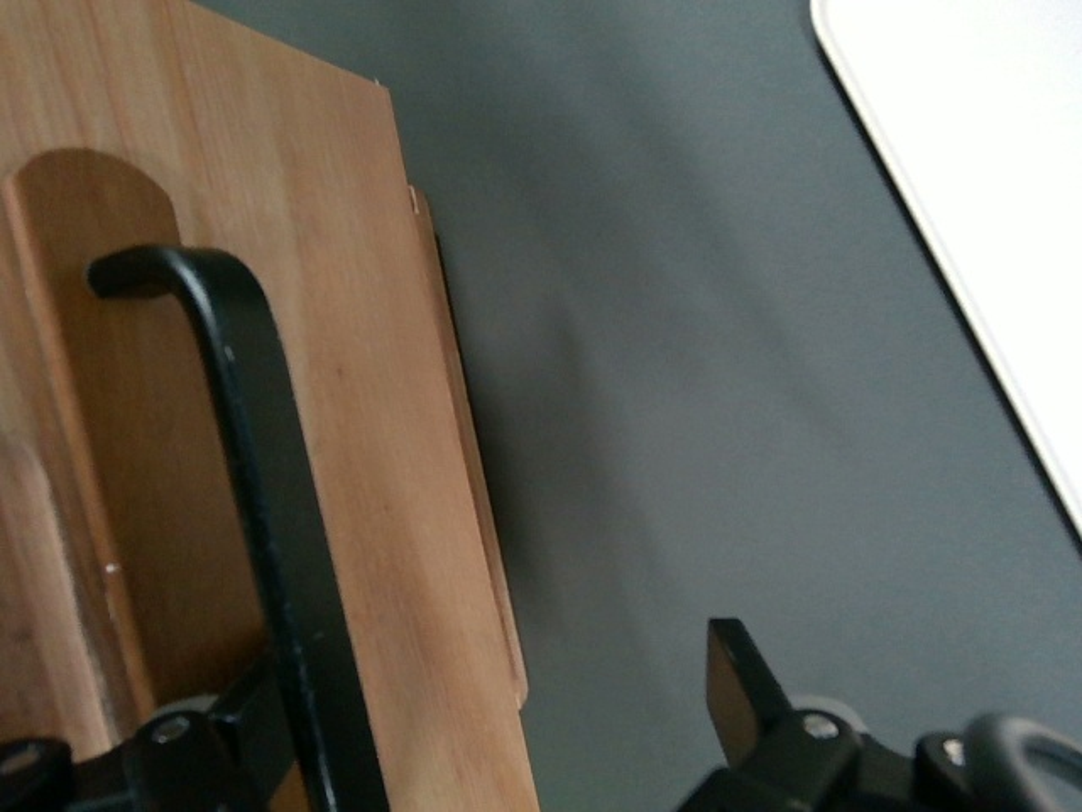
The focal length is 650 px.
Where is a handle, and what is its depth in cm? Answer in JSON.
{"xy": [220, 295], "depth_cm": 10.4}
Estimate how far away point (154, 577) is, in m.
0.12
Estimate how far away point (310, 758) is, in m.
0.10
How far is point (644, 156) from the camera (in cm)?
33.8
